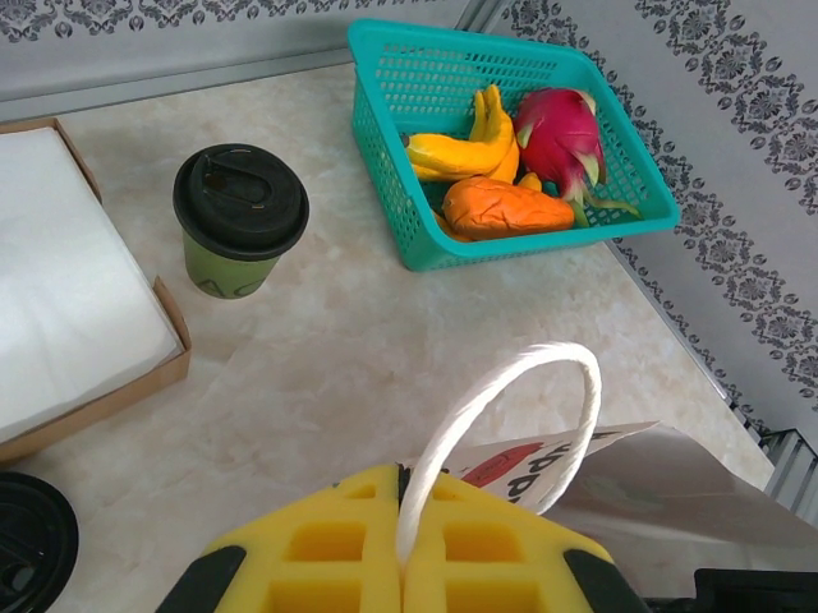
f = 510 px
If I want a cropped picture showing the loose black lid near (26, 543) without the takeout coffee near (240, 217), should I cut from the left or right side? Format: JSON -> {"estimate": "right"}
Suppose the loose black lid near (26, 543) is pushed on its left side, camera view. Does it slide toward the takeout coffee near (240, 217)? Format: JSON -> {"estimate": "yes"}
